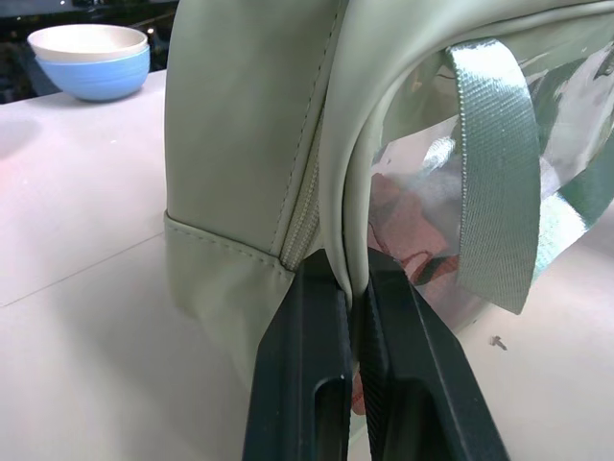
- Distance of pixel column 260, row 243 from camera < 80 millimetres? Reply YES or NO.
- NO.
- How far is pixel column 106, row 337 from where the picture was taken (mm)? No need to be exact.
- 195 millimetres.
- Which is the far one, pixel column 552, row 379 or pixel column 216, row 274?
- Pixel column 552, row 379.
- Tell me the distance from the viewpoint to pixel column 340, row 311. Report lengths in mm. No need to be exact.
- 66 millimetres.
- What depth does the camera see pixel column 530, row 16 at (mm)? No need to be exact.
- 81 millimetres.
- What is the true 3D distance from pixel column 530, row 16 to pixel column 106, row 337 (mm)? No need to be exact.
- 216 millimetres.
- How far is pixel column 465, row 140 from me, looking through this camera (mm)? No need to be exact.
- 83 millimetres.
